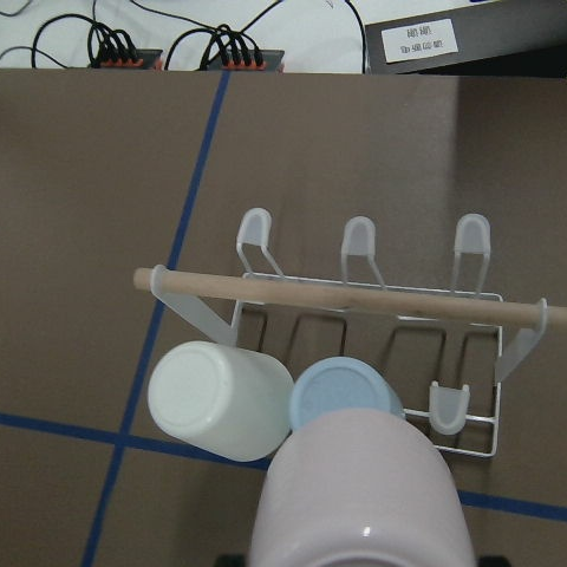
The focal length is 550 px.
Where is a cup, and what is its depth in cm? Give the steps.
Location: (216, 396)
Opposite edges: (210, 450), (232, 347)
Span in the image = sqrt((232 - 210)^2 + (450 - 347)^2) = 105 px
Real span: about 6.2 cm
Distance from the camera = focal length * real span / span in the image = 550 * 6.2 / 105 = 32.5 cm
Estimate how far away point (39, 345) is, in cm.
52.0
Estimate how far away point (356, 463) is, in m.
0.156
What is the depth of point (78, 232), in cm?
55.8
